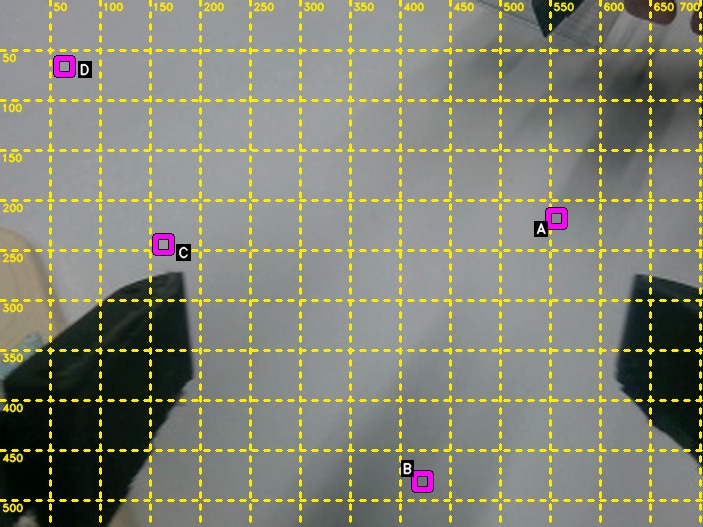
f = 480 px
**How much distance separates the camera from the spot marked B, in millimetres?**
153 mm.

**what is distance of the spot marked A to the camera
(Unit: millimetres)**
223 mm.

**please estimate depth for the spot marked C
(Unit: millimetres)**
193 mm.

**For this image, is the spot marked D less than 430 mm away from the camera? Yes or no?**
Yes.

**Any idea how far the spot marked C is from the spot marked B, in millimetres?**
132 mm.

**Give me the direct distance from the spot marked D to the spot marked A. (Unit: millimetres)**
260 mm.

